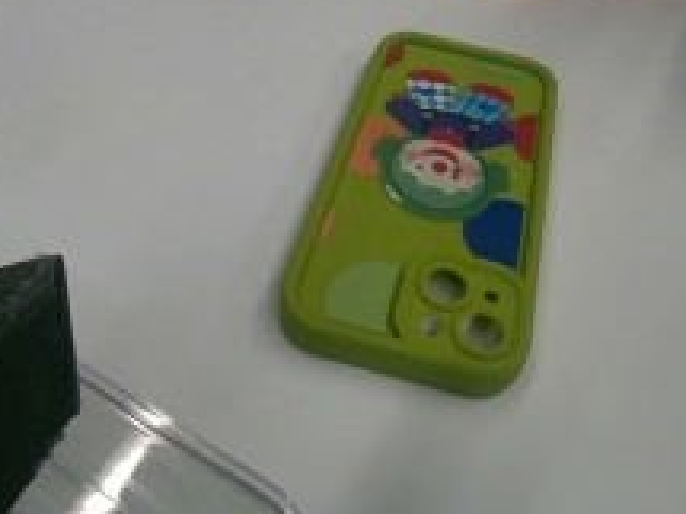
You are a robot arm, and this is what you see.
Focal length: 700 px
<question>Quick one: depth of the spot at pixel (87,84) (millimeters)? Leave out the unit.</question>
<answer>271</answer>
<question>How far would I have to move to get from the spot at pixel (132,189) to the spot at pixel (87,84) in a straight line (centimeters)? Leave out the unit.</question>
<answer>6.1</answer>
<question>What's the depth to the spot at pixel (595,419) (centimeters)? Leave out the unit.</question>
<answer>20.3</answer>
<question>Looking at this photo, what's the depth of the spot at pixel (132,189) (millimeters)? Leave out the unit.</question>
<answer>240</answer>
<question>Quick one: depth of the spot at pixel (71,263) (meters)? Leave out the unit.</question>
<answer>0.219</answer>
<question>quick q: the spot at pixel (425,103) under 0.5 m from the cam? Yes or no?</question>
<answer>Yes.</answer>
